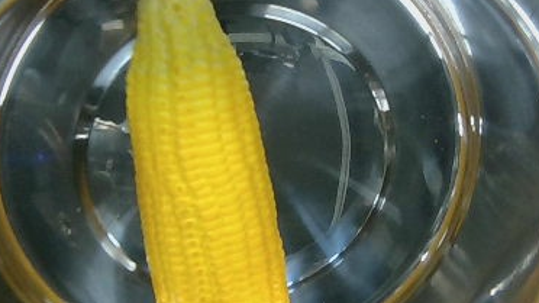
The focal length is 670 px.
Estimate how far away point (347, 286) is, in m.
0.304
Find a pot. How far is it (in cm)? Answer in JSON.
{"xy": [445, 103], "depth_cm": 27.3}
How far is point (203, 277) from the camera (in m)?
0.232
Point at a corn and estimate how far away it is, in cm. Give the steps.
Position in the image: (213, 248)
Opposite edges: (138, 194), (266, 172)
Size in pixels = √((266 − 138)² + (194 − 172)²) = 130 px
True size ≈ 4.5 cm
Distance from the camera = focal length × true size / size in pixels = 670 × 4.5 / 130 = 23.2 cm
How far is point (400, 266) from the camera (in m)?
0.300
